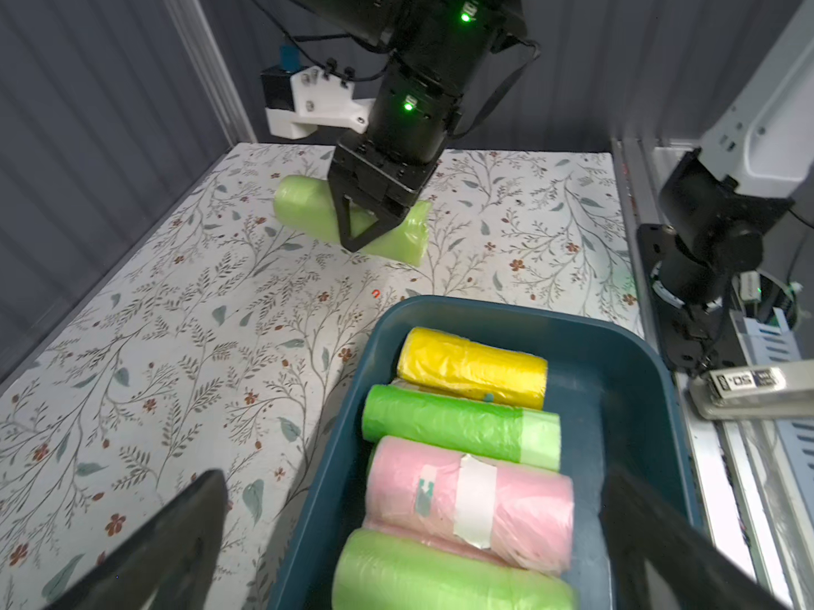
Operator: I need to center on the dark teal storage box @ (617, 333). Shift left or right?
1: right 2: left
Robot: 1
Operator: whats the distance gripper tips -> the stapler @ (804, 387)
1: 378 mm 2: 726 mm
Robot: 1
Operator: How far should you strafe to line up with the roll @ (301, 203)?
1: 96 mm right 2: 96 mm left
Robot: 2
Operator: How far forward must the end effector still travel before its fingertips come level with the dark teal storage box @ (617, 333)?
1: 205 mm 2: 101 mm 3: 50 mm 4: 416 mm
Robot: 1
Operator: Tell me whether the jaws would still fall short of the roll @ (301, 203) once pushed 400 mm along their axis.
1: Yes 2: No
Robot: 2
